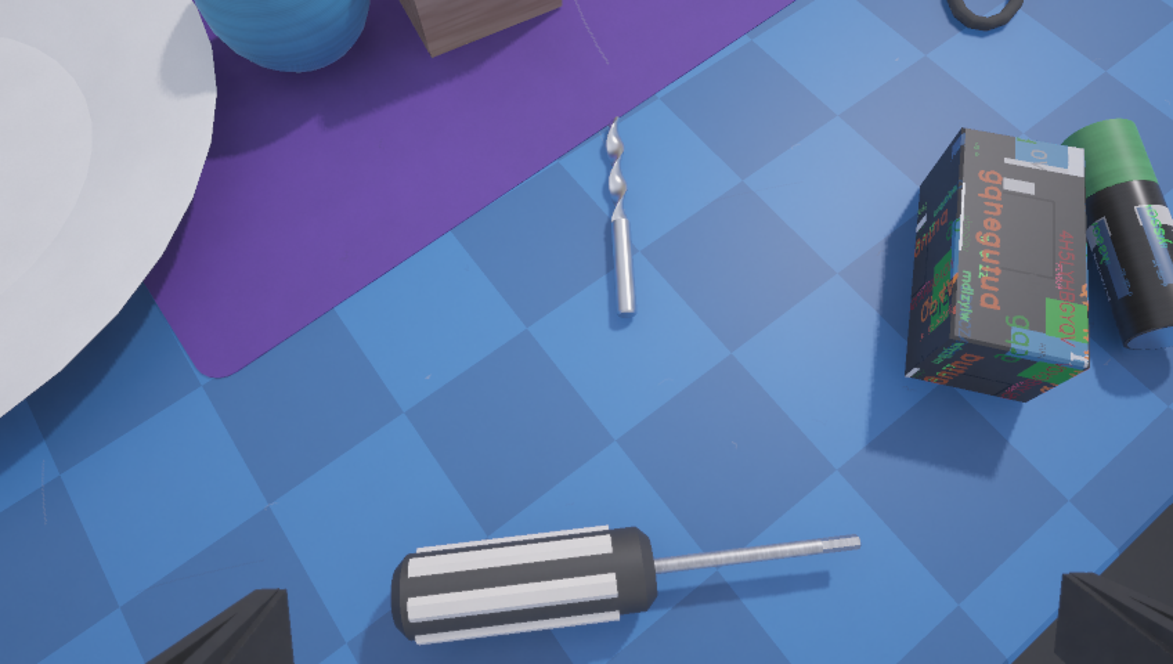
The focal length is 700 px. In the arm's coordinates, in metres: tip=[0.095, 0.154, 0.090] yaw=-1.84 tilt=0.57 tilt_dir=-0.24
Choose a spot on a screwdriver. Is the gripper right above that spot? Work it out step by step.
Screwdriver: pixel (551, 580)
Spot straight below the gripper: (635, 624)
Gap right in the picture ≈ -0.020 m
Gap up in the picture ≈ 0.010 m
Picture right, in the arm's axes = (cos(yaw), sin(yaw)) = (cos(-1.84), sin(-1.84)) = (-0.266, -0.964)
Picture up, in the arm's axes = (-sin(yaw), cos(yaw)) = (0.964, -0.266)
Move = gap right · picture right + gap up · picture up = -0.020 · (-0.266, -0.964) + 0.010 · (0.964, -0.266) = (0.015, 0.017) m
New position = tip + move = (0.095, 0.154) + (0.015, 0.017) = (0.110, 0.171) m
Length of the move = √(0.015² + 0.017²) = 0.023 m
Lined up (within 0.02 m)? 0.023 ≥ 0.02, so no
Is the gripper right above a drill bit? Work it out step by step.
Drill bit: pixel (620, 228)
Spot straight below the gripper: (635, 624)
Gap right in the picture ≈ 0.001 m
Gap up in the picture ≈ 0.116 m
Picture right, in the arm's axes = (cos(yaw), sin(yaw)) = (cos(-1.84), sin(-1.84)) = (-0.266, -0.964)
Picture up, in the arm's axes = (-sin(yaw), cos(yaw)) = (0.964, -0.266)
Move = gap right · picture right + gap up · picture up = 0.001 · (-0.266, -0.964) + 0.116 · (0.964, -0.266) = (0.112, -0.032) m
New position = tip + move = (0.095, 0.154) + (0.112, -0.032) = (0.207, 0.122) m
Length of the move = √(0.112² + (-0.032)²) = 0.116 m
Lined up (within 0.02 m)? 0.116 ≥ 0.02, so no
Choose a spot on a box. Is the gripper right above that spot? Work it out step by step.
Box: pixel (1000, 267)
Spot straight below the gripper: (635, 624)
Gap right in the picture ≈ 0.101 m
Gap up in the picture ≈ 0.087 m
Picture right, in the arm's axes = (cos(yaw), sin(yaw)) = (cos(-1.84), sin(-1.84)) = (-0.266, -0.964)
Picture up, in the arm's axes = (-sin(yaw), cos(yaw)) = (0.964, -0.266)
Move = gap right · picture right + gap up · picture up = 0.101 · (-0.266, -0.964) + 0.087 · (0.964, -0.266) = (0.057, -0.121) m
New position = tip + move = (0.095, 0.154) + (0.057, -0.121) = (0.152, 0.033) m
Length of the move = √(0.057² + (-0.121)²) = 0.134 m
Lined up (within 0.02 m)? 0.134 ≥ 0.02, so no
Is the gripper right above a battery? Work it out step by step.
Battery: pixel (1129, 231)
Spot straight below the gripper: (635, 624)
Gap right in the picture ≈ 0.149 m
Gap up in the picture ≈ 0.104 m
Picture right, in the arm's axes = (cos(yaw), sin(yaw)) = (cos(-1.84), sin(-1.84)) = (-0.266, -0.964)
Picture up, in the arm's axes = (-sin(yaw), cos(yaw)) = (0.964, -0.266)
Move = gap right · picture right + gap up · picture up = 0.149 · (-0.266, -0.964) + 0.104 · (0.964, -0.266) = (0.061, -0.171) m
New position = tip + move = (0.095, 0.154) + (0.061, -0.171) = (0.156, -0.017) m
Length of the move = √(0.061² + (-0.171)²) = 0.182 m
Lined up (within 0.02 m)? 0.182 ≥ 0.02, so no
